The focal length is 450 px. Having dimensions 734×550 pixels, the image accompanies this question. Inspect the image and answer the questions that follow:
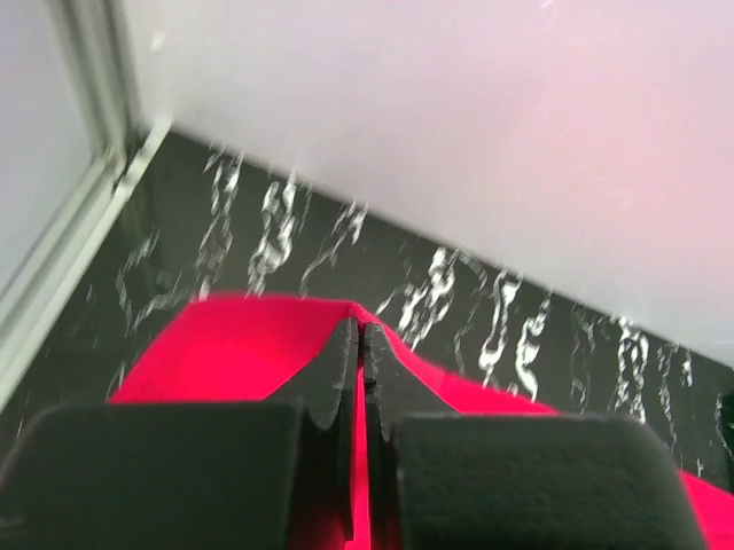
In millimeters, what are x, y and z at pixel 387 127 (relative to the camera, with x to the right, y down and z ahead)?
(14, -111, 328)

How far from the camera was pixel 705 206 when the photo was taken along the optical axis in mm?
320

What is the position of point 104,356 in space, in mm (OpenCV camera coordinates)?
(-180, 53, 303)

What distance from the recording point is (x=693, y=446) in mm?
460

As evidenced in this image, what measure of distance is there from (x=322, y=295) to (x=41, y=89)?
9.19 inches

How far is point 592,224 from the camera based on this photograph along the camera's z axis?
1.206ft

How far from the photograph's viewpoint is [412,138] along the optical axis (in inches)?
13.03

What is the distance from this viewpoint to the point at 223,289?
348 mm

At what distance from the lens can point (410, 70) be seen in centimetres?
27.9

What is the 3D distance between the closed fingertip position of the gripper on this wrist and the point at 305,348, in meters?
0.15

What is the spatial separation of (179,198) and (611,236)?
1.183 ft

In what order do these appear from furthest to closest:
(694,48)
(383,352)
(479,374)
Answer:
(479,374) → (694,48) → (383,352)

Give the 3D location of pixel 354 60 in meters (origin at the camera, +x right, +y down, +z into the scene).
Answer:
(-0.009, -0.140, 0.283)

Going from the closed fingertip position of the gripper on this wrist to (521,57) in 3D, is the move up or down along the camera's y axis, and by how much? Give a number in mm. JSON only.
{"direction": "up", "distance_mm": 146}

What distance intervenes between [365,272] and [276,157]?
0.416ft

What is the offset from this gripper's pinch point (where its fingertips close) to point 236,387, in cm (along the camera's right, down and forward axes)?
(-8.1, 4.9, 13.2)

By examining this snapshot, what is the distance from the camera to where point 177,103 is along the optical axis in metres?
0.36

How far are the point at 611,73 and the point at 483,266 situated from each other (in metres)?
0.23

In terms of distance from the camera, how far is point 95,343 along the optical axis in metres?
0.30

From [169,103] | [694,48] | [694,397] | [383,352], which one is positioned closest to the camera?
[383,352]

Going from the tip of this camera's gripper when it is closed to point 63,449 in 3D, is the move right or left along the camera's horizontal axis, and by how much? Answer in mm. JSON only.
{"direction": "left", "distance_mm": 20}

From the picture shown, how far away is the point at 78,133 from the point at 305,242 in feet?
0.62

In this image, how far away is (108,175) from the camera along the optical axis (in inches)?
14.17

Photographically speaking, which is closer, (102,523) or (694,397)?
(102,523)

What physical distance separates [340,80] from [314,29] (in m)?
0.04

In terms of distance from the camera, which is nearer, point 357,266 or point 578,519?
point 578,519

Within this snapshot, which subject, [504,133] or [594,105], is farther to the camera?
[504,133]
